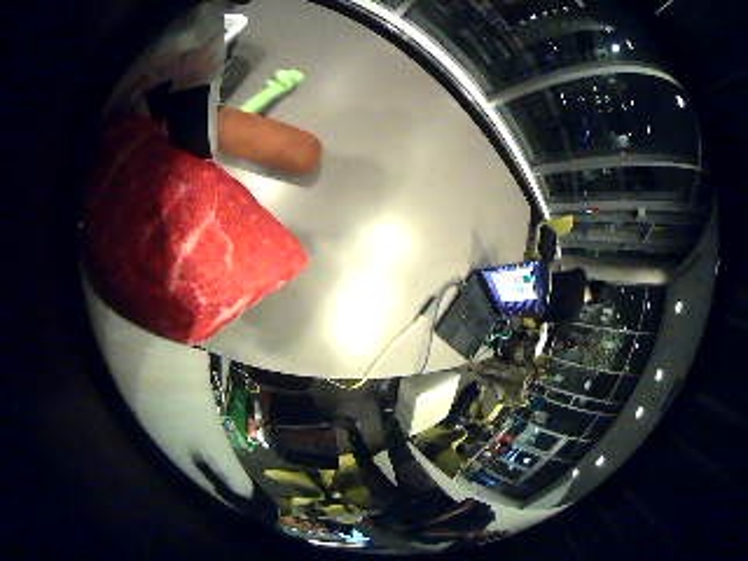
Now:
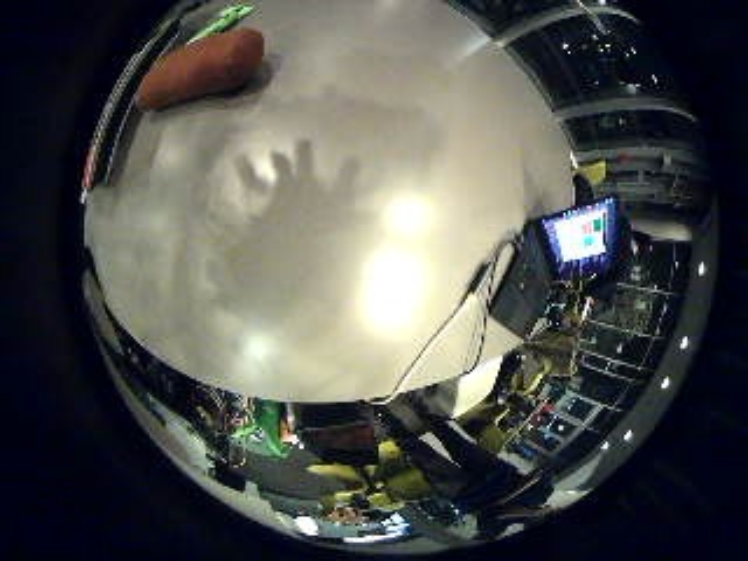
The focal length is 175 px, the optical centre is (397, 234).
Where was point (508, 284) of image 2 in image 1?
[451, 314]
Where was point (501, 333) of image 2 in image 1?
[445, 348]
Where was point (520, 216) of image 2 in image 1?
[464, 266]
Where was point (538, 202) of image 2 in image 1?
[484, 256]
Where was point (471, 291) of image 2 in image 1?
[421, 313]
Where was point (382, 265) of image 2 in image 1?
[370, 290]
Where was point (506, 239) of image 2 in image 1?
[451, 282]
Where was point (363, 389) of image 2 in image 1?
[345, 369]
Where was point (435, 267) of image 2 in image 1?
[400, 295]
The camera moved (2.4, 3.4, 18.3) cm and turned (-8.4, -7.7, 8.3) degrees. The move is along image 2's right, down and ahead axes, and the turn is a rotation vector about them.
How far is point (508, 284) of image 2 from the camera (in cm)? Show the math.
Match in image 1: (451, 314)
Lens distortion: too large to triangulate
Depth by eye ≈ 33.6 cm
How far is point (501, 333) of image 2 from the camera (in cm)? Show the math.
Match in image 1: (445, 348)
Lens distortion: too large to triangulate
Depth by eye ≈ 38.3 cm
